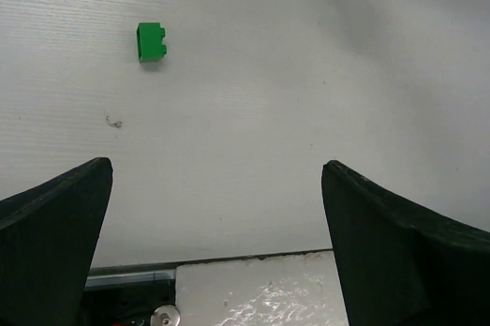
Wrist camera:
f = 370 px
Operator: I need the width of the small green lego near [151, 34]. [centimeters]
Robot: About 2.2 centimetres.
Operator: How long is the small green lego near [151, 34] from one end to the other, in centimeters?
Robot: around 3.4 centimetres
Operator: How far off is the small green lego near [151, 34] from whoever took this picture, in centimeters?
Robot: Close to 32.8 centimetres.
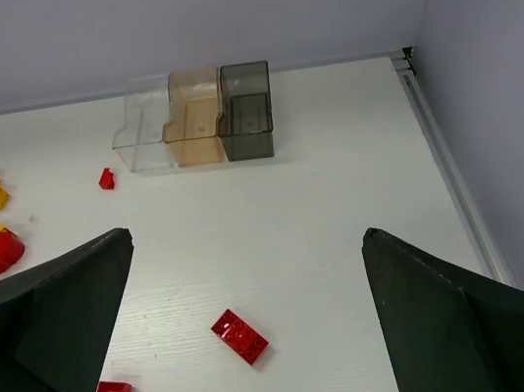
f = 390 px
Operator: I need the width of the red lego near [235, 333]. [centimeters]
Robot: About 3.0 centimetres.
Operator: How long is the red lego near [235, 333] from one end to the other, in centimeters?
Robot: around 6.1 centimetres
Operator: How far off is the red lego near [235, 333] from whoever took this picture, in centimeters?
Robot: Close to 43.8 centimetres.
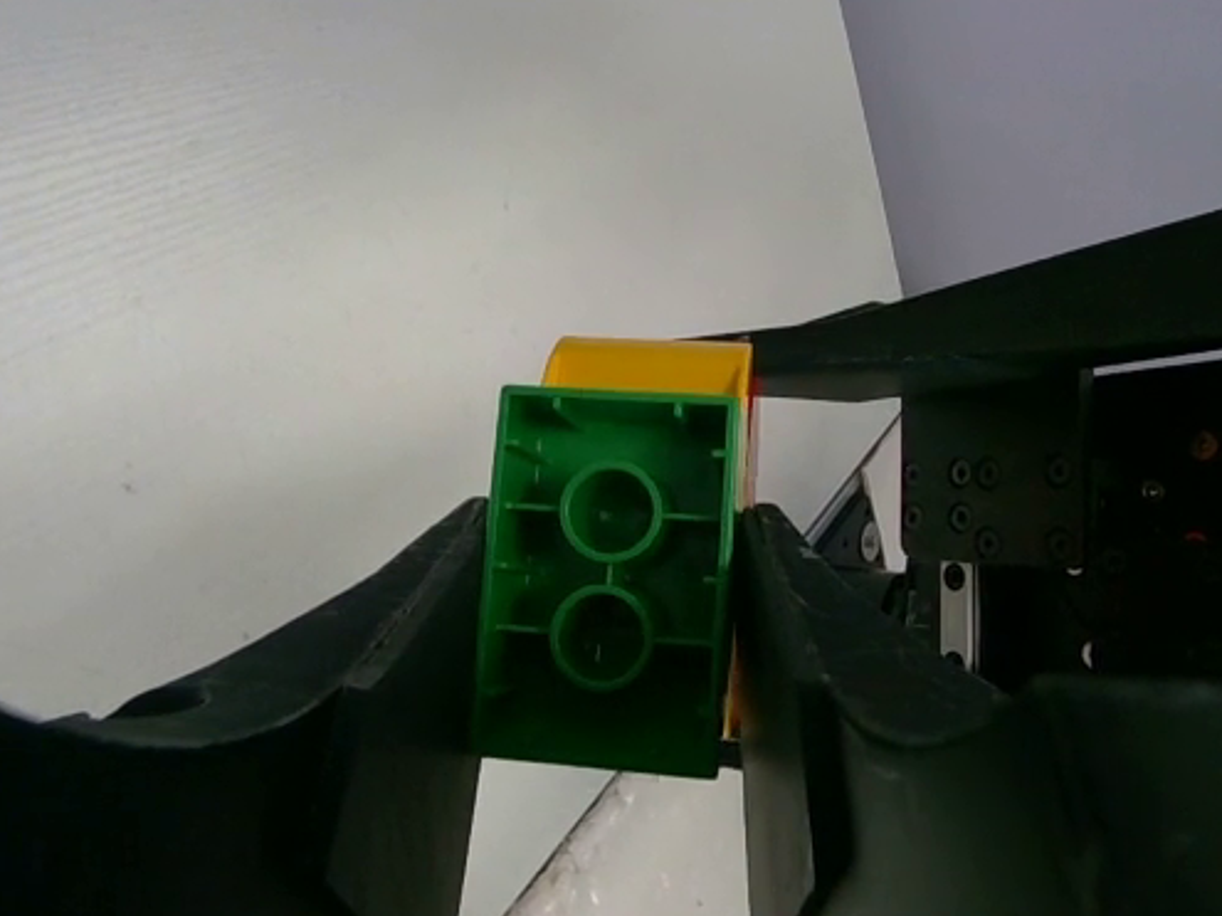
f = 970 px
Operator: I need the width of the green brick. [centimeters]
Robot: About 3.1 centimetres.
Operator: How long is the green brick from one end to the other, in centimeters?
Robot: around 4.8 centimetres
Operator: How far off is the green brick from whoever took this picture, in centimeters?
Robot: Close to 13.1 centimetres.
